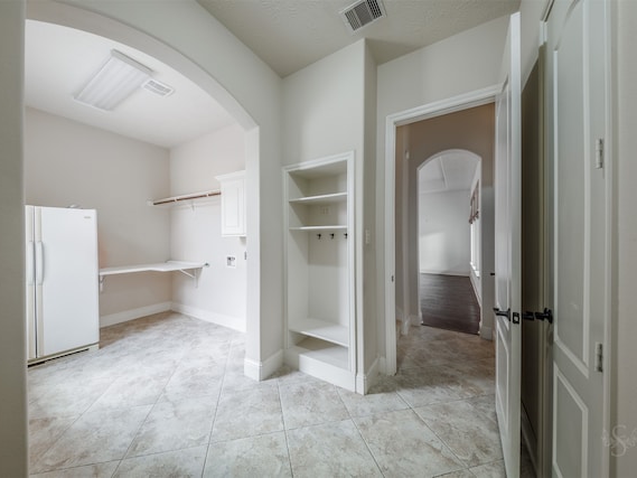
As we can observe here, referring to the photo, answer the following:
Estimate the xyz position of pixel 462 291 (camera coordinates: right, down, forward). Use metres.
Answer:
(3.48, 1.29, 5.86)

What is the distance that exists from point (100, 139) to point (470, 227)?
1047 cm

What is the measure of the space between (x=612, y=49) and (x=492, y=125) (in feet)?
9.73

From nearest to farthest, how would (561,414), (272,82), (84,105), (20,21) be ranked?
(20,21) < (561,414) < (272,82) < (84,105)

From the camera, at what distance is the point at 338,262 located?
2.45 metres

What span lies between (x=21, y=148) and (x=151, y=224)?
3.65 metres

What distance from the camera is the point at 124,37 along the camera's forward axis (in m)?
1.31

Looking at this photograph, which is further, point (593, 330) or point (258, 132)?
point (258, 132)

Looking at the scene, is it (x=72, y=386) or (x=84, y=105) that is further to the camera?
(x=84, y=105)

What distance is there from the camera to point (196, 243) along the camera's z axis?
3.77 metres

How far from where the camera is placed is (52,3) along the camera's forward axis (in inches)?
40.0

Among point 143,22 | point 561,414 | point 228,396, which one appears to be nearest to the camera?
point 561,414

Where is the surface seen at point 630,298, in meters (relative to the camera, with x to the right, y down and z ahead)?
(0.76, 0.15, 0.61)

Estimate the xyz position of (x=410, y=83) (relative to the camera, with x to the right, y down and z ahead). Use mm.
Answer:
(814, -1407, 2141)

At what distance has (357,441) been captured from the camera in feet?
4.90

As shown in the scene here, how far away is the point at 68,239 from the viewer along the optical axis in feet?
8.08

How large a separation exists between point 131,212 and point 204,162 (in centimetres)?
143

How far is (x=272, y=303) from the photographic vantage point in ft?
7.34

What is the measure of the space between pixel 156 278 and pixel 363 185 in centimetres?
389

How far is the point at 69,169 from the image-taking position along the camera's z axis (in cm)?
300

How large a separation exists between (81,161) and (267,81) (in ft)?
9.96

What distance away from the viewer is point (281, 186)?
235 centimetres
